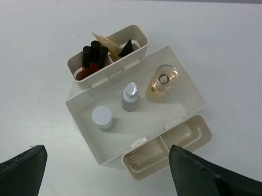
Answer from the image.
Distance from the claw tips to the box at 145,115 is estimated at 29.3 cm.
